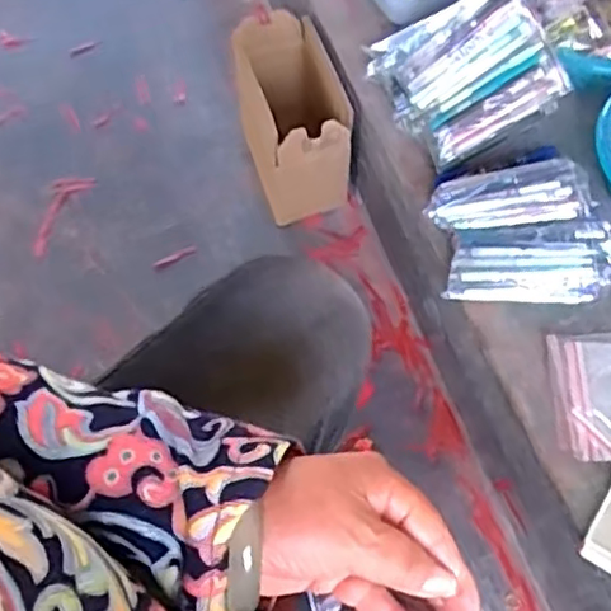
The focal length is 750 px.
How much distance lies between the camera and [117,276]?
1.057m

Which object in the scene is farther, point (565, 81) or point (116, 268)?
point (116, 268)

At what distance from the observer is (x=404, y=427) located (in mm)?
949

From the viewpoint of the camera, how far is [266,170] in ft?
3.140

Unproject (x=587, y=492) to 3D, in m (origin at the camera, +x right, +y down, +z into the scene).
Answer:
(0.267, 0.176, 0.698)

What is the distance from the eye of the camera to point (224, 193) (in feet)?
3.672

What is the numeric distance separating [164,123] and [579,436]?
78.4cm

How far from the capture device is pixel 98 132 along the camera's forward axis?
114.4 cm

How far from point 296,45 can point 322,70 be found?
0.051m

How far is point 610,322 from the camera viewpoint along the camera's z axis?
2.530ft

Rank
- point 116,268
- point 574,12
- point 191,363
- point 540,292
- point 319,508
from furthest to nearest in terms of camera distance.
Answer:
point 116,268 > point 574,12 > point 540,292 > point 191,363 > point 319,508

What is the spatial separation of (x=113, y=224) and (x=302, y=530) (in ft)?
2.803

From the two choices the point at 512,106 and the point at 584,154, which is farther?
the point at 584,154

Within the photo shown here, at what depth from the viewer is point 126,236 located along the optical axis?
3.506 ft

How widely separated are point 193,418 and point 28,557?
0.128 meters

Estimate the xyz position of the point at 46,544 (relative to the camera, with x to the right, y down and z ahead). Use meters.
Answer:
(-0.088, 0.081, 0.255)

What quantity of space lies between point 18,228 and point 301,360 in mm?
782

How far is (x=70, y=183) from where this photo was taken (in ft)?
3.633

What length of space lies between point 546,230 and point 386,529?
53.0 centimetres

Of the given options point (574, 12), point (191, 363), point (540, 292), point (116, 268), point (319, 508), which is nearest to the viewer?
point (319, 508)

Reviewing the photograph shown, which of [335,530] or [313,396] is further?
[313,396]

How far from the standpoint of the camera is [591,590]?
0.681 meters

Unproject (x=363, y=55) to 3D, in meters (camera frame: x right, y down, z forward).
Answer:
(0.073, -0.311, 0.923)
